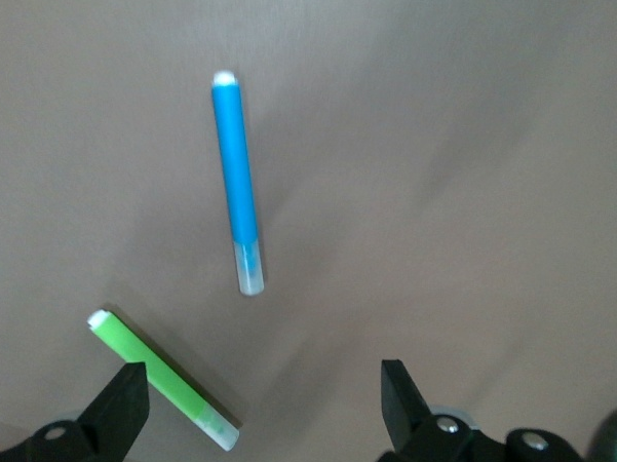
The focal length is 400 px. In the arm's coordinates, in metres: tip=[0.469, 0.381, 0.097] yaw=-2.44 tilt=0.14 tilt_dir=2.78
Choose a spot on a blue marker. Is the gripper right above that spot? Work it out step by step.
Blue marker: pixel (228, 104)
Where the gripper would land: (262, 285)
Error right in the image ≈ -0.016 m
Error up in the image ≈ 0.109 m
Image right, in the arm's axes = (cos(yaw), sin(yaw)) = (cos(-2.44), sin(-2.44)) = (-0.764, -0.645)
Image up, in the arm's axes = (-sin(yaw), cos(yaw)) = (0.645, -0.764)
Move = error right · image right + error up · image up = -0.016 · (-0.764, -0.645) + 0.109 · (0.645, -0.764) = (0.083, -0.073) m
Goal = tip + move = (0.469, 0.381) + (0.083, -0.073) = (0.552, 0.308) m
Length of the move = √(0.083² + (-0.073)²) = 0.111 m
Lined up (within 0.02 m)? 0.111 ≥ 0.02, so no
